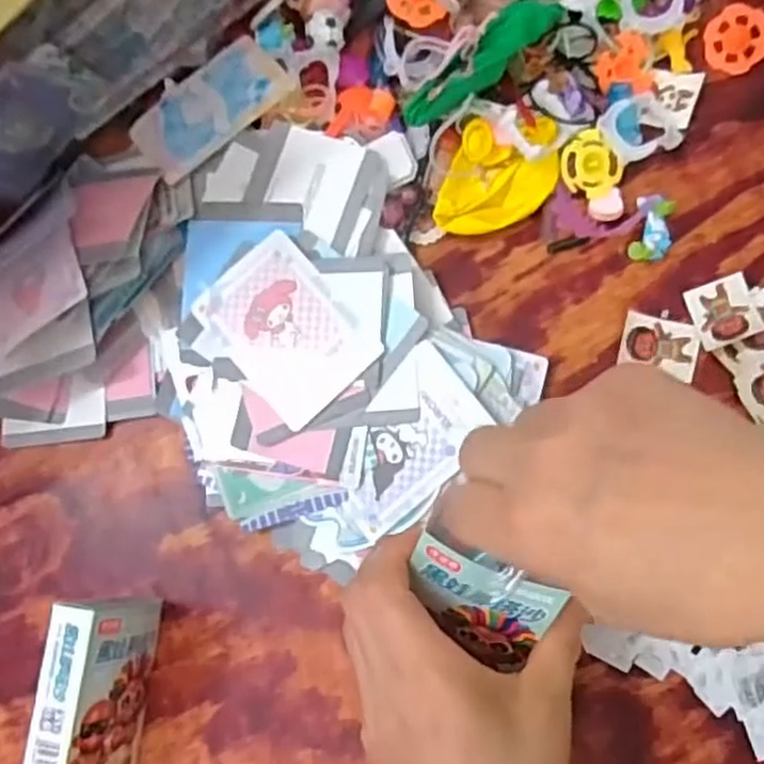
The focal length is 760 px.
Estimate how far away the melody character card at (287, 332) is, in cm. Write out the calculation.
Endpoints: (224, 273), (339, 396)
True size ~ 8.7 cm
Size in the image = sqrt((339 - 224)**2 + (396 - 273)**2) = 168 px
Depth = focal length * true size / size in the image = 760 * 8.7 / 168 = 39.4 cm
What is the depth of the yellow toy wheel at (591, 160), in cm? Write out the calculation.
Endpoints: (591, 129), (591, 197)
True size ~ 3.5 cm
Size in the image = 197 - 129 = 68 px
Depth = focal length * true size / size in the image = 760 * 3.5 / 68 = 39.1 cm
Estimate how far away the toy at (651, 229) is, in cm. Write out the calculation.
Endpoints: (660, 195), (646, 262)
True size ~ 3.5 cm
Size in the image = sqrt((660 - 646)**2 + (262 - 195)**2) = 68 px
Depth = focal length * true size / size in the image = 760 * 3.5 / 68 = 39.1 cm
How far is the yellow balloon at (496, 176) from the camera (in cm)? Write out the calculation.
Endpoints: (441, 177), (559, 177)
True size ~ 6.1 cm
Size in the image = 559 - 441 = 118 px
Depth = focal length * true size / size in the image = 760 * 6.1 / 118 = 39.3 cm
